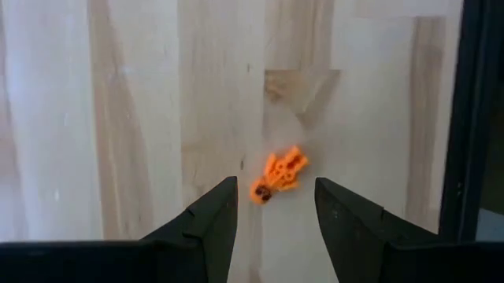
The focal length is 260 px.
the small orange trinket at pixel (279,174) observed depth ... 12.8 cm
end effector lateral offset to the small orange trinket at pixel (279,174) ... right by 0.3 cm
